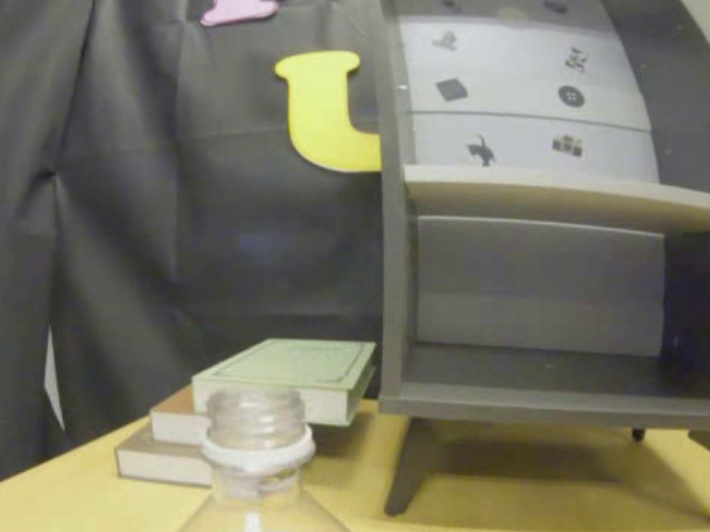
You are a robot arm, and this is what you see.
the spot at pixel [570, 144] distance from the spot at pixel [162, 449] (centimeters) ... 74.9
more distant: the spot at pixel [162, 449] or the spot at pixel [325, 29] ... spot at pixel [325, 29]
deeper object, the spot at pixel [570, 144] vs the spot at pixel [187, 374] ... spot at pixel [187, 374]
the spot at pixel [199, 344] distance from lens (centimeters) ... 94.1
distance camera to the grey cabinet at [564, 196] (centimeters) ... 43.1
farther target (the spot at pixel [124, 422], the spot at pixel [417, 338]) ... spot at pixel [124, 422]
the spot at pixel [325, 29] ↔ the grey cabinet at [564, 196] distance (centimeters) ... 77.7
